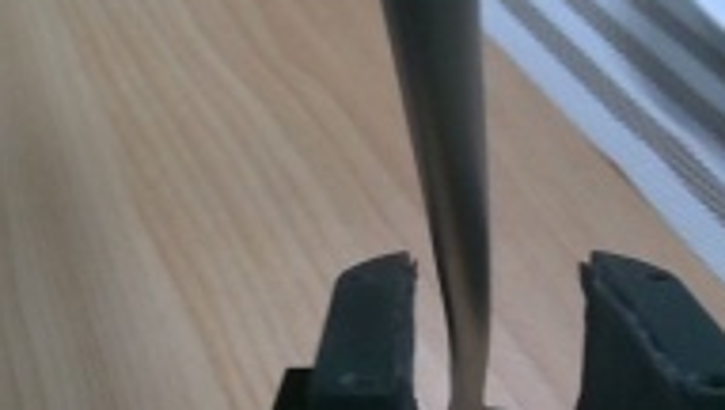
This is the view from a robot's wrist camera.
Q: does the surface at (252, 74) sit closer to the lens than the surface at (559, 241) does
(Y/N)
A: N
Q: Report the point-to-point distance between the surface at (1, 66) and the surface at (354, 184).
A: 0.150m
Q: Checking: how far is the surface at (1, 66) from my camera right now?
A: 0.322m
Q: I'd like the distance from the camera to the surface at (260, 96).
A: 0.299m
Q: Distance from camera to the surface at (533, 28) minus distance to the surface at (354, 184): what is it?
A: 0.052m
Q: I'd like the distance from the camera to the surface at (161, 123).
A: 0.291m
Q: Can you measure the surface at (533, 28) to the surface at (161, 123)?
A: 0.141m
